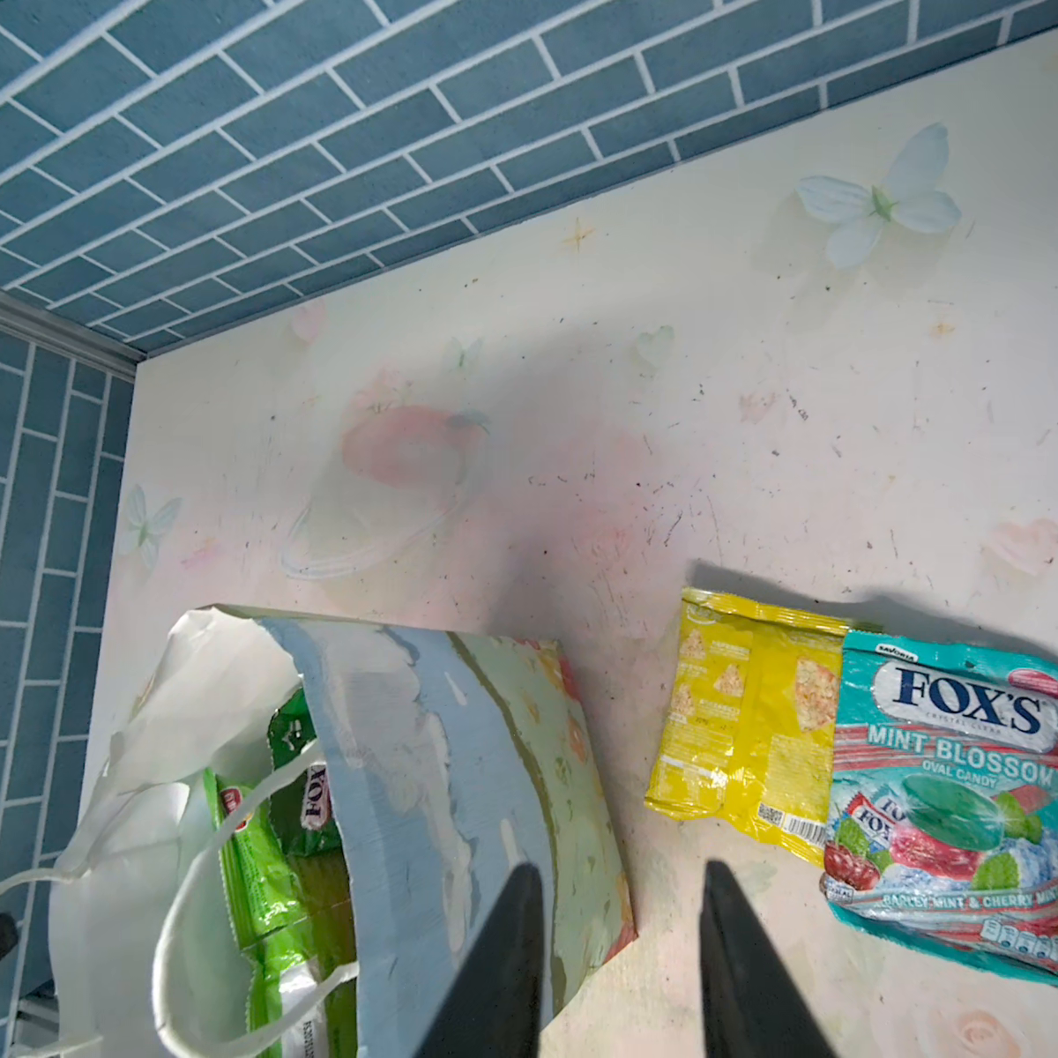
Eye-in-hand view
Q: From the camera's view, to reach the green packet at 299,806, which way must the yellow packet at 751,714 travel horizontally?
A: left
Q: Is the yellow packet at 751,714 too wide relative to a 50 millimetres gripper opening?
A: yes
